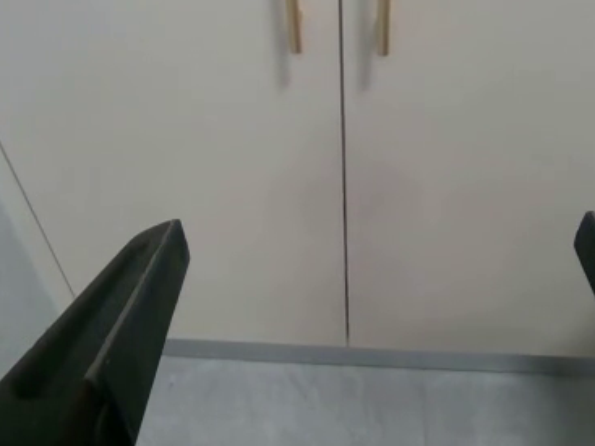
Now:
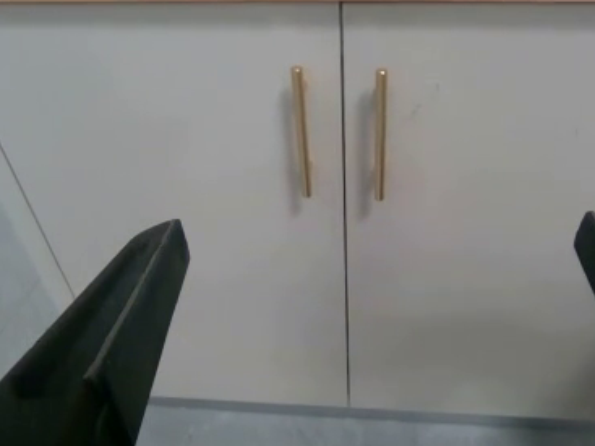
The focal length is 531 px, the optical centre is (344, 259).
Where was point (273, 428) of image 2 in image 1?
[263, 376]
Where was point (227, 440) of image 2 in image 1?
[212, 388]
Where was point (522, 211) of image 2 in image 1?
[554, 78]
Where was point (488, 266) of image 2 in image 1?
[512, 156]
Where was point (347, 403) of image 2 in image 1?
[346, 342]
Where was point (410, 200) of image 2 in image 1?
[421, 64]
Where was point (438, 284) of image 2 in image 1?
[452, 182]
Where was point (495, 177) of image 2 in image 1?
[523, 29]
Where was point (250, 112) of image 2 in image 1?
out of view
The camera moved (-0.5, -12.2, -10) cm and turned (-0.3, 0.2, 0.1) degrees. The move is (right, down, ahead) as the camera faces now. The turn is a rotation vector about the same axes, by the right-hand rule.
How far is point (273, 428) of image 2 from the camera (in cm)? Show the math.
Match in image 1: (263, 376)
Lens distortion: small
Corrected for the turn = (263, 376) rotated by (0.3, -0.2, -0.1) degrees = (261, 373)
Disparity in y = 373 − 428 = -55 px
Pixels from centre = 373 − 259 = 114 px
Depth = (focal length × move down − pixels from centre × move ahead) / disparity = (531 × (-12.2) − 114 × (-10)) / (-55) = (-6478.2 − (-1140)) / (-55) = -5338.2 / (-55) = 97.1 cm
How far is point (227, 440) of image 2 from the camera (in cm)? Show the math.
Match in image 1: (212, 388)
Lens distortion: small
Corrected for the turn = (212, 388) rotated by (0.3, -0.2, -0.1) degrees = (210, 385)
Disparity in y = 385 − 440 = -55 px
Pixels from centre = 385 − 259 = 126 px
Depth = (focal length × move down − pixels from centre × move ahead) / disparity = (531 × (-12.2) − 126 × (-10)) / (-55) = (-6478.2 − (-1260)) / (-55) = -5218.2 / (-55) = 94.9 cm
